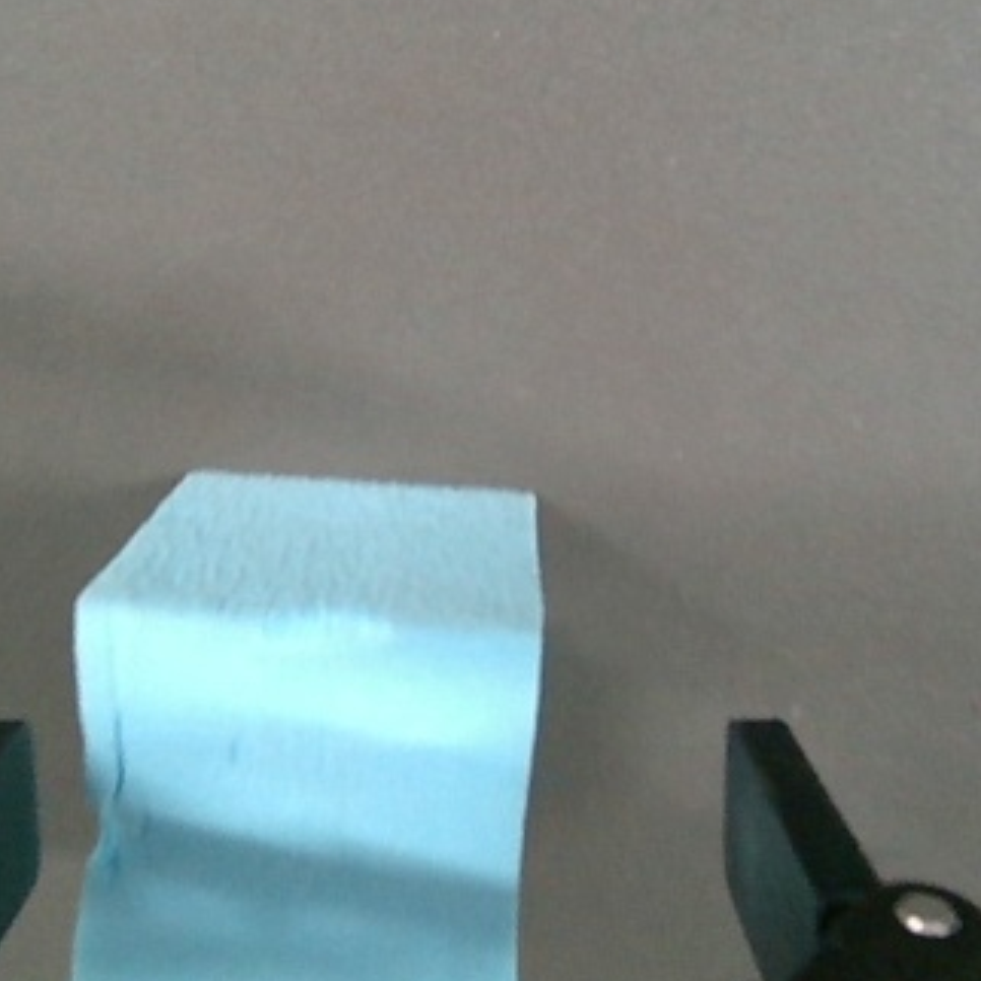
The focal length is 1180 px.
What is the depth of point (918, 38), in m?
0.181
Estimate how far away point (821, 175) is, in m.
0.185
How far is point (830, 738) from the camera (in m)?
0.202
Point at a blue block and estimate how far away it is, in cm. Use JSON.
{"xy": [309, 653], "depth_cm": 14.0}
